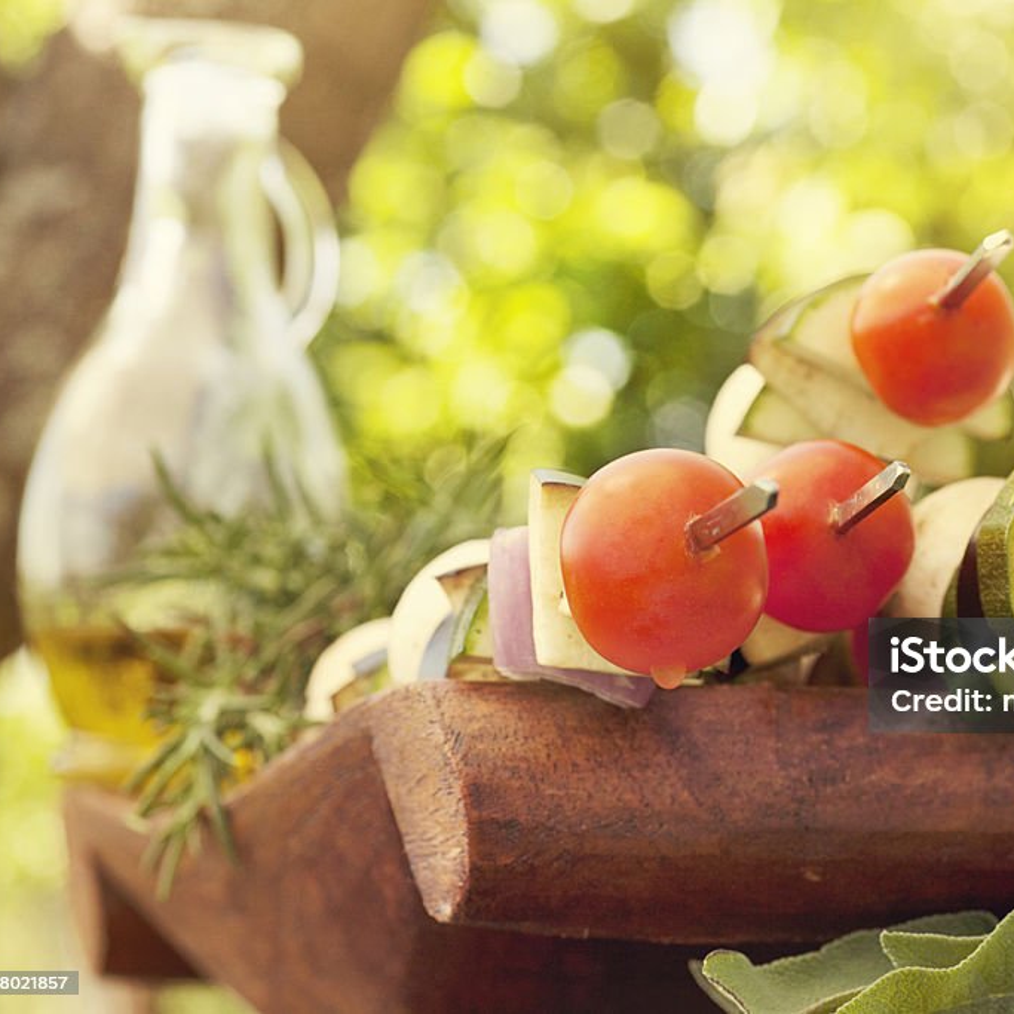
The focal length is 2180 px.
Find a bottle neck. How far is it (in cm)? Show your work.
Pixel: (205, 190)
Endpoints: (208, 66), (229, 336)
Size in the image = √((229 − 208)² + (336 − 66)²) = 271 px
Actual size ≈ 6.6 cm
Distance from the camera = focal length × actual size ÷ size in the image = 2180 × 6.6 ÷ 271 = 53.1 cm
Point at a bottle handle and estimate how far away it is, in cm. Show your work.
Pixel: (303, 241)
Endpoints: (287, 141), (313, 339)
Size in the image = √((313 − 287)² + (339 − 141)²) = 200 px
Actual size ≈ 5.5 cm
Distance from the camera = focal length × actual size ÷ size in the image = 2180 × 5.5 ÷ 200 = 60.0 cm
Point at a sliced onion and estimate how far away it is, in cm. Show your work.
Pixel: (523, 628)
Endpoints: (487, 558), (628, 707)
Size in the image = √((628 − 487)² + (707 − 558)²) = 205 px
Actual size ≈ 2.9 cm
Distance from the camera = focal length × actual size ÷ size in the image = 2180 × 2.9 ÷ 205 = 30.8 cm
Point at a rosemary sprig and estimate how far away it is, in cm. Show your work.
Pixel: (278, 621)
Endpoints: (135, 809), (493, 441)
Size in the image = √((493 − 135)² + (809 − 441)²) = 513 px
Actual size ≈ 10.1 cm
Distance from the camera = focal length × actual size ÷ size in the image = 2180 × 10.1 ÷ 513 = 42.9 cm
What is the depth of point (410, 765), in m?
0.303
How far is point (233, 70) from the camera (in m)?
0.531
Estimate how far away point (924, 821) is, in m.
0.316
